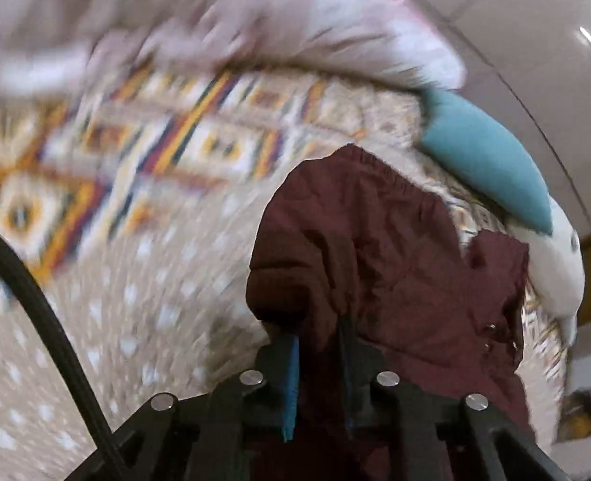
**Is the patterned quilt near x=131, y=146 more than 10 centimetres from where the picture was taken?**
yes

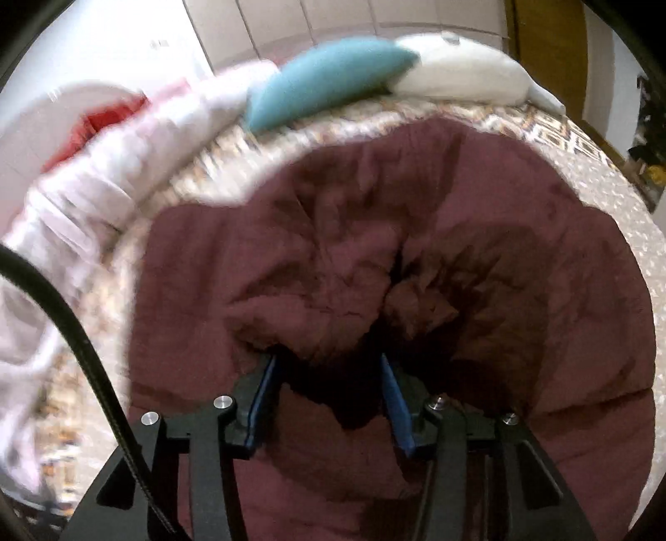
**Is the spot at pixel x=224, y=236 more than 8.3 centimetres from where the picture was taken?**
yes

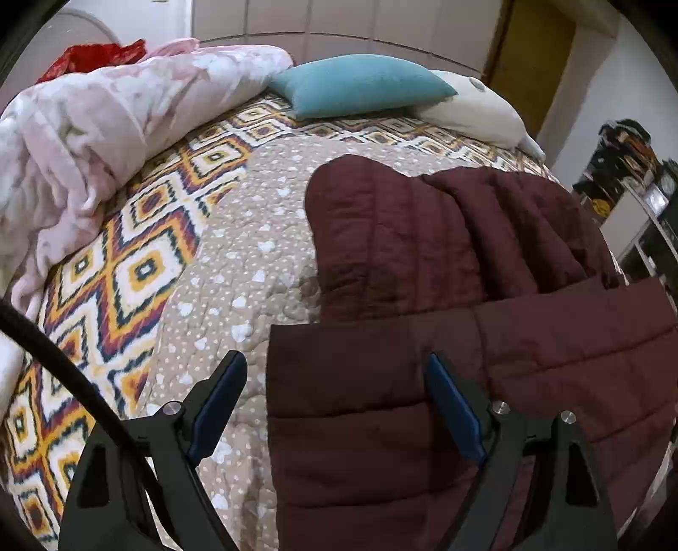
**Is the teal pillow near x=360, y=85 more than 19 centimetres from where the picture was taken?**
yes

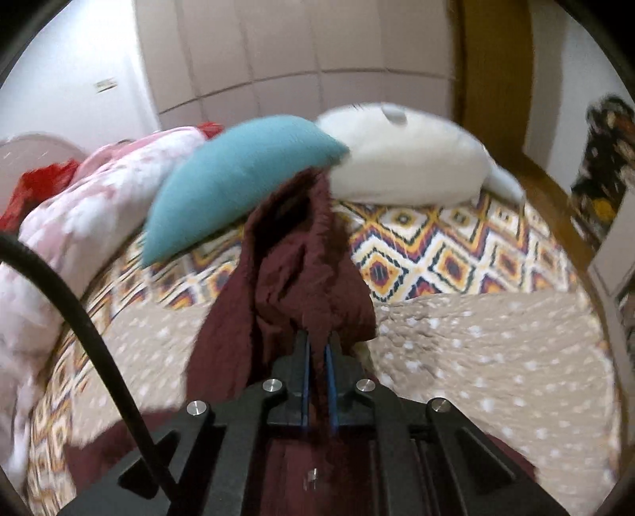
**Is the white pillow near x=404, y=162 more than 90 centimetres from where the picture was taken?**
no

